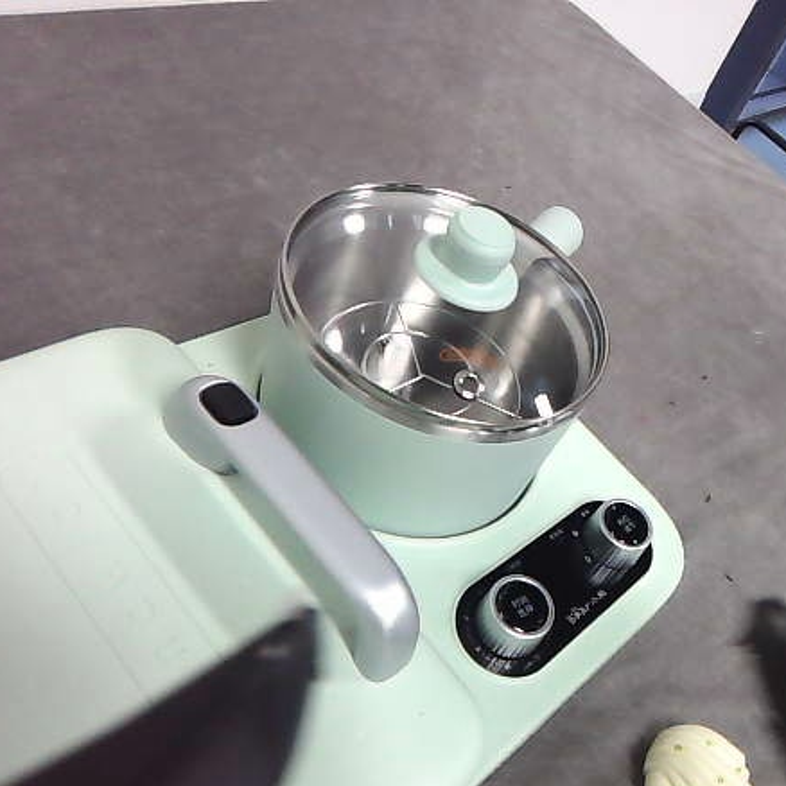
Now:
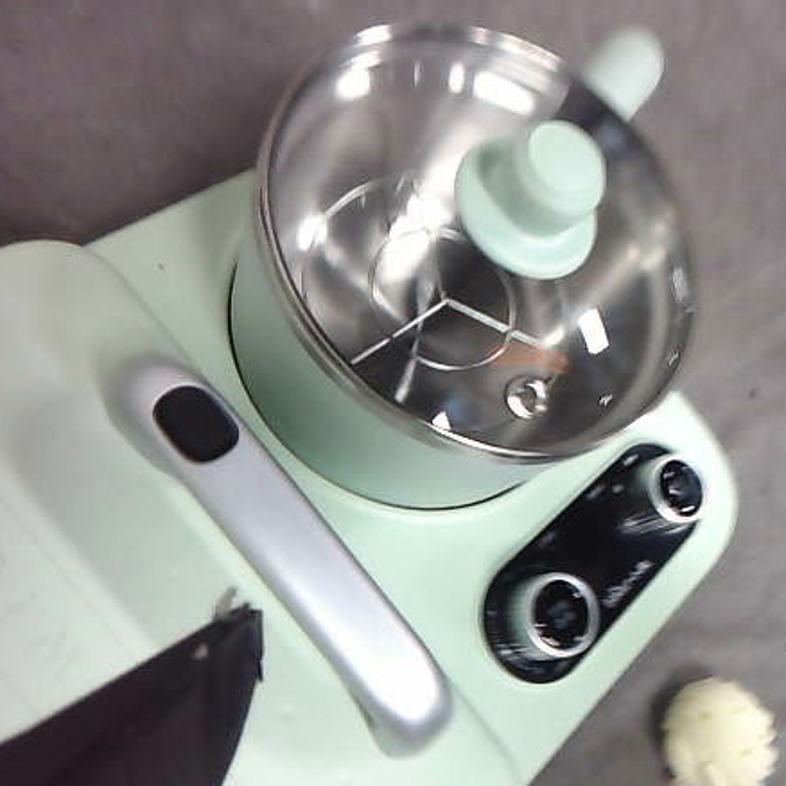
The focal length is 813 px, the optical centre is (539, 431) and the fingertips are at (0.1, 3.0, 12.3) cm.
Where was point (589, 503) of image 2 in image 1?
[551, 542]
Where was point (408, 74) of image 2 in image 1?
[385, 221]
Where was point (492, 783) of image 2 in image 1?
[459, 713]
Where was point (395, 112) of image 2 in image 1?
[379, 250]
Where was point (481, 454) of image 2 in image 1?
[440, 428]
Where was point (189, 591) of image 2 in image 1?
[218, 547]
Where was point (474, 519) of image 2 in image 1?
[454, 545]
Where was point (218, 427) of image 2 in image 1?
[243, 406]
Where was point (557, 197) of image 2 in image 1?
[483, 245]
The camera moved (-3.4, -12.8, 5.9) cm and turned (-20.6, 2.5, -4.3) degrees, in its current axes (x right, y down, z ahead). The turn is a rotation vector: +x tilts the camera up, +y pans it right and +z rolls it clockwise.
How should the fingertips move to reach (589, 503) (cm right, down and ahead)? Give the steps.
Same point in image 1: (551, 542)
Lens distortion: small
Corrected for the turn = (551, 542) rotated by (20.6, -2.5, 4.3) degrees = (518, 245)
Parallax in y = 245 - 503 = -258 px
Pixels from centre = 245 - 431 = -186 px
Depth = (focal length · move down - pixels from centre · move ahead) / parallax = (813 · (-12.8) - (-186) · 5.9) / (-258) = (-10406.4 - (-1097.4)) / (-258) = -9309 / (-258) = 36.1 cm
Right of the camera = (x - centre x) · depth / focal length = (589 - 539) · 36.1 / 813 = 2.2 cm
Down from the camera = (y - centre y) · depth / focal length = (503 - 431) · 36.1 / 813 = 3.2 cm
From the fingertips = (right, down, depth) - fingertips = (2.2, 3.2, 36.1) - (0.1, 3.0, 12.3) = (2.1, 0.2, 23.8) cm
Between the fingers? no
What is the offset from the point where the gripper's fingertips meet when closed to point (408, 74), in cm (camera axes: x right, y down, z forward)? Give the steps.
Same point in image 1: (385, 221)
Lens distortion: small
Corrected for the turn = (385, 221) rotated by (20.6, -2.5, 4.3) degrees = (347, -160)
Parallax in y = -160 - 74 = -234 px
Pixels from centre = -160 - 431 = -591 px
Depth = (focal length · move down - pixels from centre · move ahead) / parallax = (813 · (-12.8) - (-591) · 5.9) / (-234) = (-10406.4 - (-3486.9)) / (-234) = -6919.5 / (-234) = 29.6 cm
Right of the camera = (x - centre x) · depth / focal length = (408 - 539) · 29.6 / 813 = -4.8 cm
Down from the camera = (y - centre y) · depth / focal length = (74 - 431) · 29.6 / 813 = -13.0 cm
From the fingertips = (right, down, depth) - fingertips = (-4.8, -13.0, 29.6) - (0.1, 3.0, 12.3) = (-4.9, -16.0, 17.3) cm
Between the fingers? no
